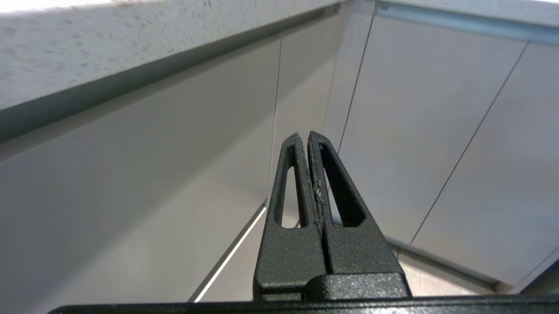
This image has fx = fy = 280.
Of the two, the surface at x=449, y=138 and the surface at x=395, y=168, which is closest to the camera?
surface at x=449, y=138
Of the two, the surface at x=497, y=14 and the surface at x=375, y=112, which is closest to the camera?
surface at x=497, y=14
Of the two, the surface at x=527, y=131 and the surface at x=445, y=221, which is closest to the camera?
surface at x=527, y=131
